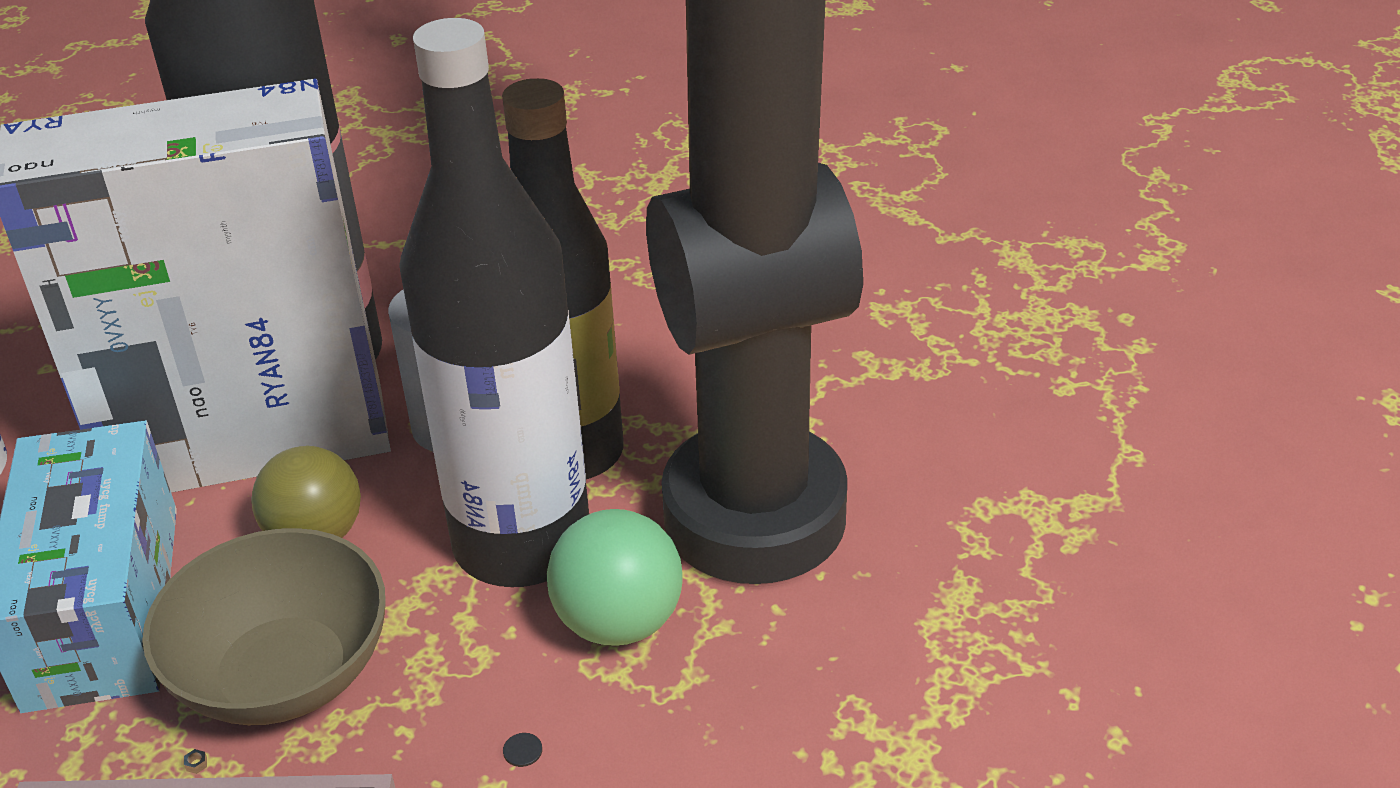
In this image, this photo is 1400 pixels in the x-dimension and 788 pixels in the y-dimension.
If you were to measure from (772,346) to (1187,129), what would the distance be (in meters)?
0.547

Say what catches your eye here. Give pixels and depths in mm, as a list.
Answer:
- box (198, 276): 821 mm
- bottle (489, 329): 731 mm

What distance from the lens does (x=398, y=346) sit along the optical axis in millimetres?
885

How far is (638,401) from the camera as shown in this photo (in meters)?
0.954

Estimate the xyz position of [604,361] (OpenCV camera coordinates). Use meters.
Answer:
(-0.051, -0.018, 0.863)

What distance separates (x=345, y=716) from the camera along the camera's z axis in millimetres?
781

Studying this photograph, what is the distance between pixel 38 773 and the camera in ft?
2.494

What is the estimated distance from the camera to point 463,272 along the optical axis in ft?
2.354

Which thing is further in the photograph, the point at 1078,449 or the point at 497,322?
the point at 1078,449

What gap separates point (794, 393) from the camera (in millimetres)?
787

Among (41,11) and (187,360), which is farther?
(41,11)

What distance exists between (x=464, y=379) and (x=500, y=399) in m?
0.020

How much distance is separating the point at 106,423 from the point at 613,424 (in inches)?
10.78

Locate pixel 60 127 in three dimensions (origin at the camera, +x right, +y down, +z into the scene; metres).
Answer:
(-0.321, -0.134, 0.803)

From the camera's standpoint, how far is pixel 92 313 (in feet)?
2.688

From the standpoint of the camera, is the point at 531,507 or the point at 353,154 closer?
the point at 531,507

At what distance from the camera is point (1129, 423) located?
92.6 centimetres

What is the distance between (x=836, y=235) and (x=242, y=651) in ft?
1.198
